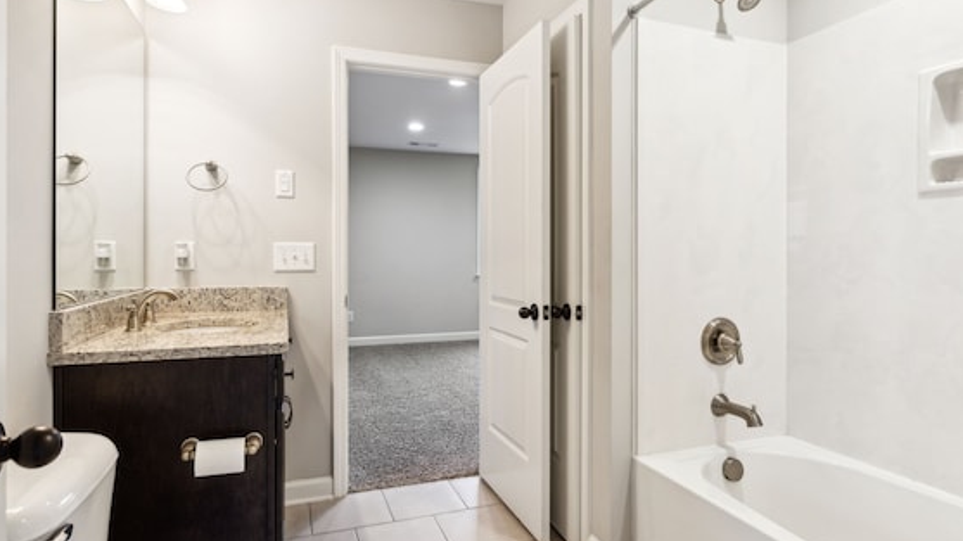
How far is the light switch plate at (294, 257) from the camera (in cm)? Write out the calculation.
Endpoints: (272, 257), (316, 257)
Actual span ≈ 19.7 cm
Span in pixels = 316 - 272 = 44 px
Focal length ≈ 540 px
Distance from the camera = focal length × actual span / span in pixels = 540 × 19.7 / 44 = 241.8 cm
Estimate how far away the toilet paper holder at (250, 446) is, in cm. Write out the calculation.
Endpoints: (180, 449), (263, 442)
Actual span ≈ 23.3 cm
Span in pixels = √((263 - 180)² + (449 - 442)²) = 83 px
Distance from the camera = focal length × actual span / span in pixels = 540 × 23.3 / 83 = 151.6 cm
